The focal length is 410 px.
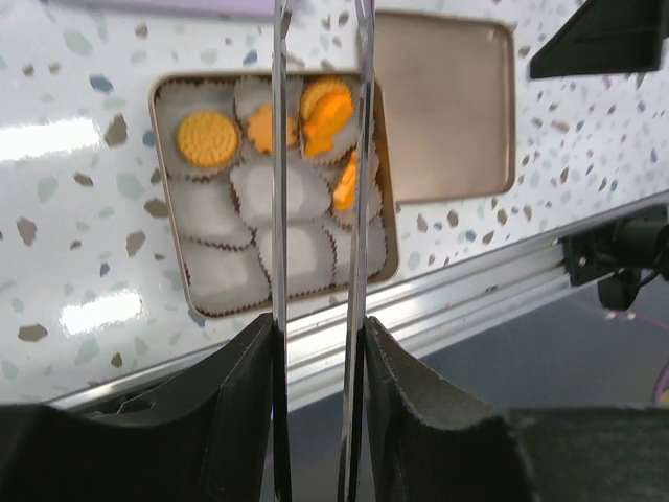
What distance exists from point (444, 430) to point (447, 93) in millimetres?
443

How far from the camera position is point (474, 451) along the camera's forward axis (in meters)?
0.038

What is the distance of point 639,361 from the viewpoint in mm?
608

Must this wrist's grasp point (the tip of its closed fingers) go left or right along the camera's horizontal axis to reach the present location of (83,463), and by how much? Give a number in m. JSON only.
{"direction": "left", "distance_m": 0.017}

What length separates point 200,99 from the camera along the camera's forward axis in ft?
1.083

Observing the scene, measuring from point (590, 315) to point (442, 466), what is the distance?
0.607 metres

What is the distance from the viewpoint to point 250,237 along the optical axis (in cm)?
34.8

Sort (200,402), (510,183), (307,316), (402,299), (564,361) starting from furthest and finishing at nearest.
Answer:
(564,361) → (510,183) → (402,299) → (307,316) → (200,402)

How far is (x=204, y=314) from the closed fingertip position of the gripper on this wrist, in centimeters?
20.5

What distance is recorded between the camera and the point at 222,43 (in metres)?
0.342

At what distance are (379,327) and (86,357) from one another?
310 mm

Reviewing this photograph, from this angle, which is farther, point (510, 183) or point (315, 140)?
point (510, 183)

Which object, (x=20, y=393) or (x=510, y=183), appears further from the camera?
(x=510, y=183)

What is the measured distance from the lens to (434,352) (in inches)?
18.18

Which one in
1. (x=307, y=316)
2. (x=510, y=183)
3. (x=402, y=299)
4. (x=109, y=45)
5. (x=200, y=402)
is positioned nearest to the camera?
(x=200, y=402)

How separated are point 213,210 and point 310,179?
0.088 metres

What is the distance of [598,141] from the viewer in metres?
0.527

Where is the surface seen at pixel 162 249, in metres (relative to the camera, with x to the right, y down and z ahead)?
(-0.152, -0.004, 0.345)

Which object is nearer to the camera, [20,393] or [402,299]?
[20,393]

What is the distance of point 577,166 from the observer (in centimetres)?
51.8

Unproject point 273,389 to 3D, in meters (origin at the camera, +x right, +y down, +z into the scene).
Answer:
(-0.021, 0.043, 0.129)

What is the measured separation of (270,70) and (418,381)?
0.310 metres

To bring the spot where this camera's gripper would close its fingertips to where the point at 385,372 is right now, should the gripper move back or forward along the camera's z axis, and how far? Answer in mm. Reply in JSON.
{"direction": "back", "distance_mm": 58}

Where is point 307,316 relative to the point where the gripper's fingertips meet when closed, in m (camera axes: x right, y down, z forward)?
(-0.025, 0.037, 0.254)

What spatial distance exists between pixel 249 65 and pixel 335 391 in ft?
1.055

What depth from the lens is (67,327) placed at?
32.5 cm

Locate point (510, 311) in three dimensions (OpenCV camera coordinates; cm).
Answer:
(20.8, 7.0, 49.9)
